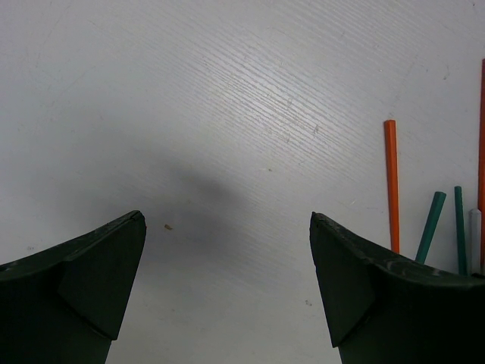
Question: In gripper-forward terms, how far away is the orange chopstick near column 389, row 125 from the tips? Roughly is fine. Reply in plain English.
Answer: Counting only the direction the gripper points, the orange chopstick near column 389, row 125 is ahead of the jaw tips by 0.12 metres.

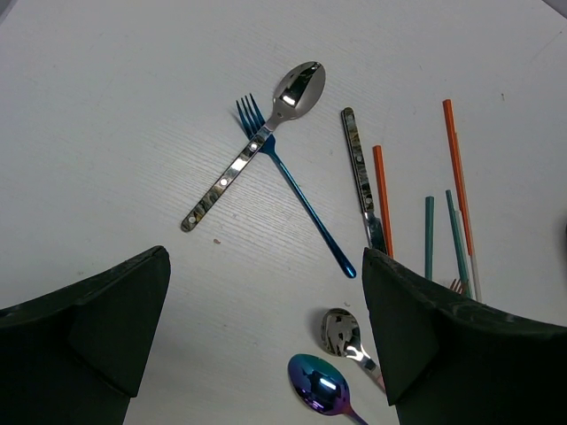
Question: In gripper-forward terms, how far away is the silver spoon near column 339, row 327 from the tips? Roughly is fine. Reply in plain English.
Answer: Counting only the direction the gripper points, the silver spoon near column 339, row 327 is ahead of the jaw tips by 0.05 metres.

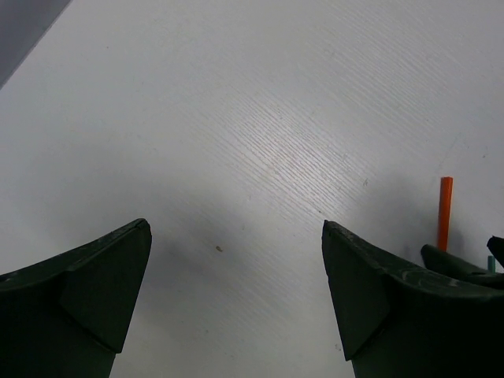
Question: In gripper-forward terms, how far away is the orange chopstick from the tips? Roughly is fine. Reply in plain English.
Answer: Counting only the direction the gripper points, the orange chopstick is ahead of the jaw tips by 0.11 metres.

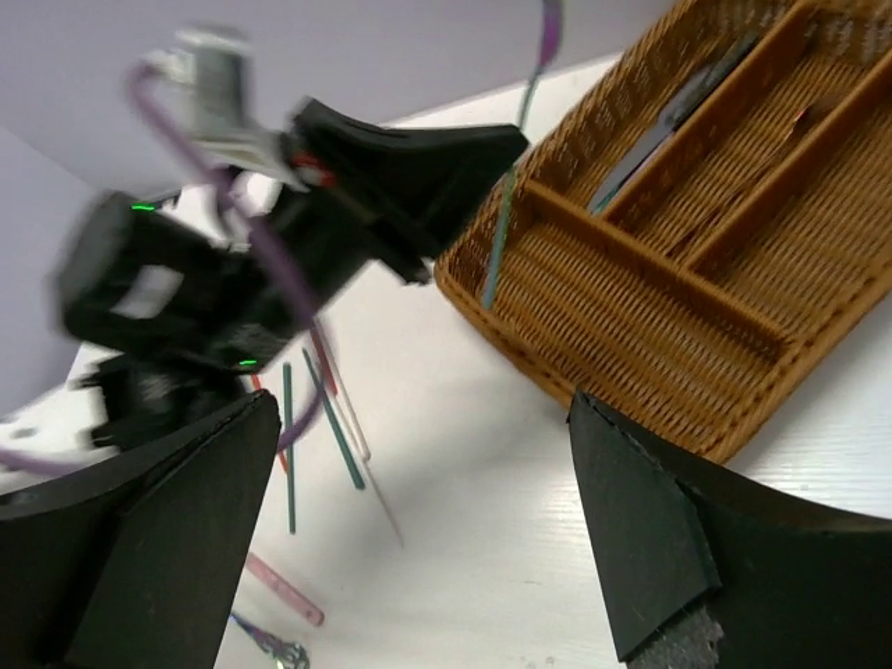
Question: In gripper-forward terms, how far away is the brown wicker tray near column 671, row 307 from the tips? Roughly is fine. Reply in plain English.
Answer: Counting only the direction the gripper points, the brown wicker tray is ahead of the jaw tips by 0.22 metres.

